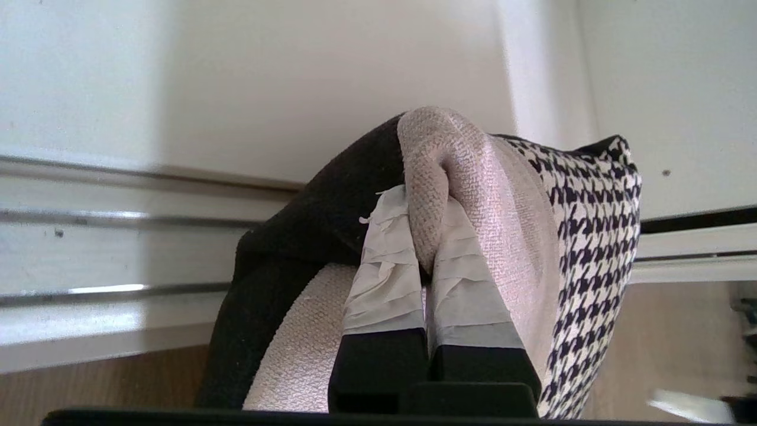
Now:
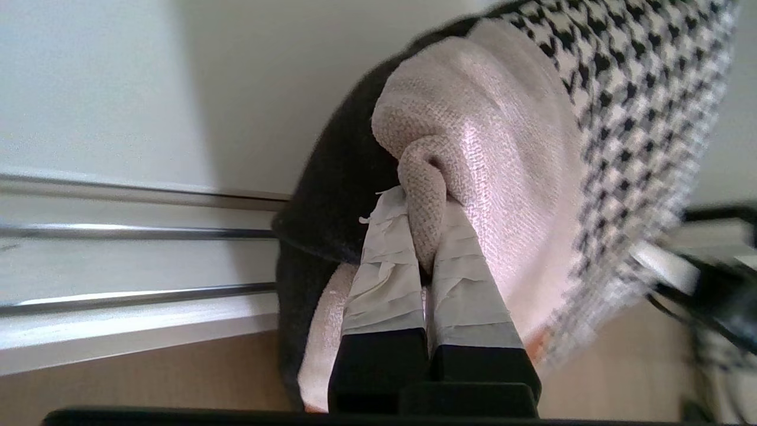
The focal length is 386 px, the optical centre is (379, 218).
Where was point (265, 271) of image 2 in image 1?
hidden
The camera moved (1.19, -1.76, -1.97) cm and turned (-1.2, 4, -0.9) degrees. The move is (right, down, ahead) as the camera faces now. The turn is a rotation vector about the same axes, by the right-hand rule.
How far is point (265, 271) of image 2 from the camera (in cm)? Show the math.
In image 1: hidden, so can't triangulate
Estimated depth ~ 37.2 cm
